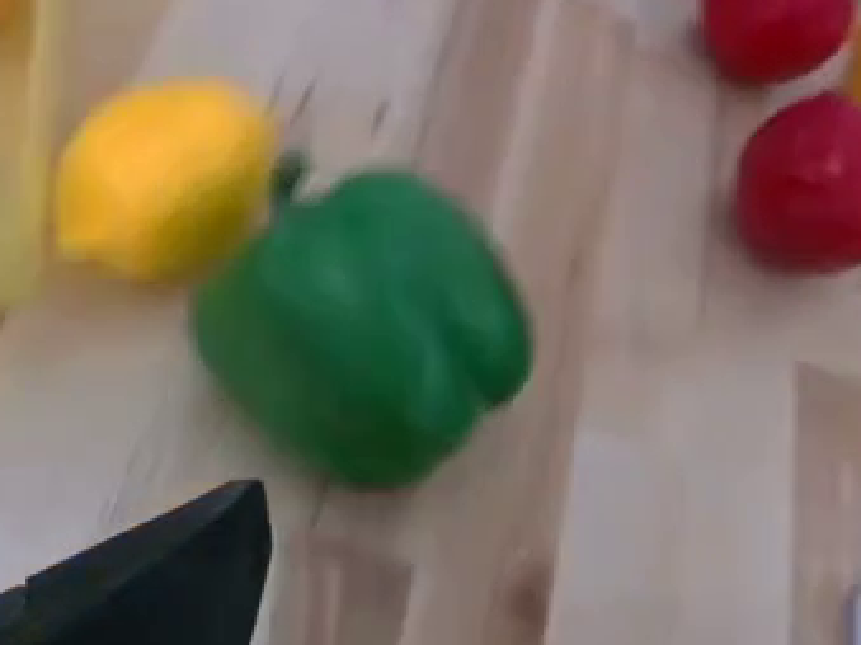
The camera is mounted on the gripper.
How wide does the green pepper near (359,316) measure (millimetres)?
Something like 73 millimetres.
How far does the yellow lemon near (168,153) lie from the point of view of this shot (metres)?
The yellow lemon near (168,153) sits about 0.220 metres away.
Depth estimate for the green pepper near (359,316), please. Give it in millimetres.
I'd estimate 192 millimetres.
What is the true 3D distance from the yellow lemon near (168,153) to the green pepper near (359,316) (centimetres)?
Around 7.8 centimetres.
